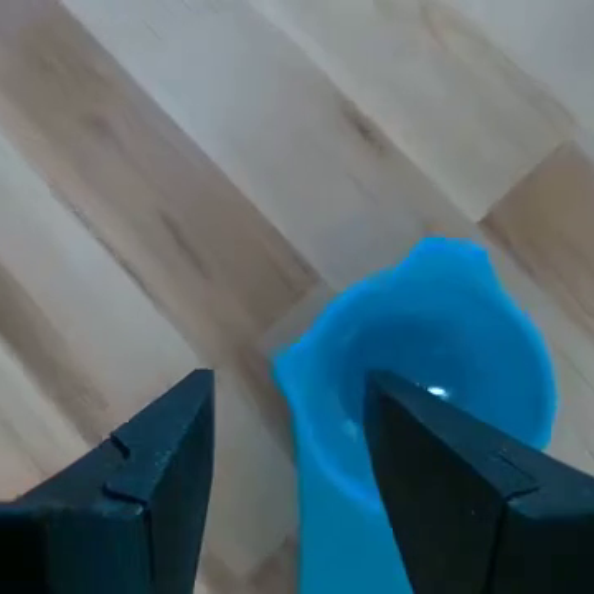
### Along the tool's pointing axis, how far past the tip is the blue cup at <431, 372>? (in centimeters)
Roughly 3 cm.

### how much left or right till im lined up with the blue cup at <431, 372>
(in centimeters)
Right: 4 cm.

